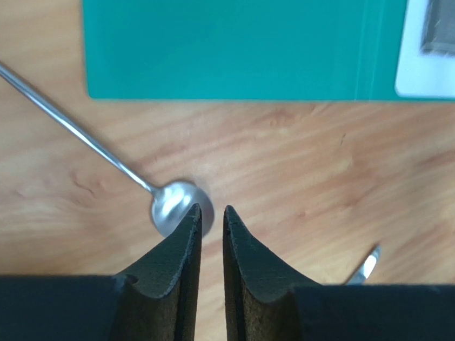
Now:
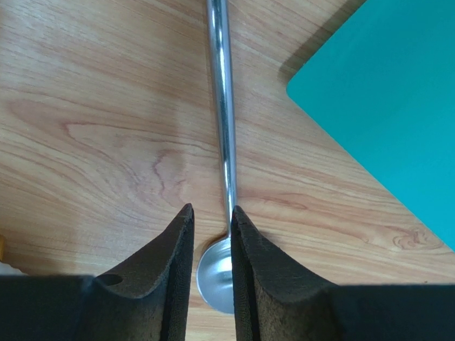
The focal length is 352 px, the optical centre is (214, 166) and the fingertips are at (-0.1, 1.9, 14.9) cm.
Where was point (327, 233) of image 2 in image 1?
[219, 152]
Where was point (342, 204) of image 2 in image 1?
[205, 129]
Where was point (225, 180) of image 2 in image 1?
[117, 163]
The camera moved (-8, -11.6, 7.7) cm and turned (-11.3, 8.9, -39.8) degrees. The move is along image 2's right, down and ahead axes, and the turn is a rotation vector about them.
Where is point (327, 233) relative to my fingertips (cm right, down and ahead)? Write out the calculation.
Match in image 1: (219, 152)
Lens distortion: small
Corrected for the turn = (219, 152) rotated by (11.3, -8.9, 39.8) degrees = (200, 74)
Shift in y = 74 - 233 = -159 px
Pixels from centre = 74 - 166 = -92 px
Depth = (focal length * move down - pixels from centre * move ahead) / shift = (352 * (-11.6) - (-92) * 7.7) / (-159) = (-4083.2 - (-708.4)) / (-159) = -3374.8 / (-159) = 21.2 cm
Right of the camera = (x - centre x) * depth / focal length = (327 - 214) * 21.2 / 352 = 6.8 cm
Down from the camera = (y - centre y) * depth / focal length = (233 - 166) * 21.2 / 352 = 4.0 cm
Offset = (right, down, depth) - fingertips = (6.8, 4.0, 21.2) - (-0.1, 1.9, 14.9) = (6.9, 2.1, 6.3) cm
Between the fingers? no
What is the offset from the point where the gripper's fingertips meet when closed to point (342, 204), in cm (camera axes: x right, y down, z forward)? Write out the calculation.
Match in image 1: (205, 129)
Lens distortion: small
Corrected for the turn = (205, 129) rotated by (11.3, -8.9, 39.8) degrees = (204, 45)
Shift in y = 45 - 204 = -159 px
Pixels from centre = 45 - 166 = -121 px
Depth = (focal length * move down - pixels from centre * move ahead) / shift = (352 * (-11.6) - (-121) * 7.7) / (-159) = (-4083.2 - (-931.7)) / (-159) = -3151.5 / (-159) = 19.8 cm
Right of the camera = (x - centre x) * depth / focal length = (342 - 214) * 19.8 / 352 = 7.2 cm
Down from the camera = (y - centre y) * depth / focal length = (204 - 166) * 19.8 / 352 = 2.1 cm
Offset = (right, down, depth) - fingertips = (7.2, 2.1, 19.8) - (-0.1, 1.9, 14.9) = (7.3, 0.2, 4.9) cm
Between the fingers? no
